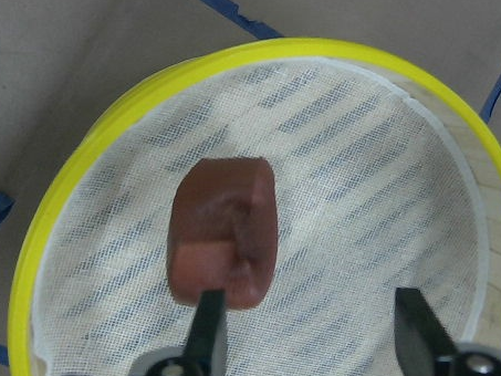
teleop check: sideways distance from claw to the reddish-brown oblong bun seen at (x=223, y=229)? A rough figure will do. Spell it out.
Left three centimetres

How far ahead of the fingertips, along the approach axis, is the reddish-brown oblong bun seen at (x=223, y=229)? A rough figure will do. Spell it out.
Five centimetres

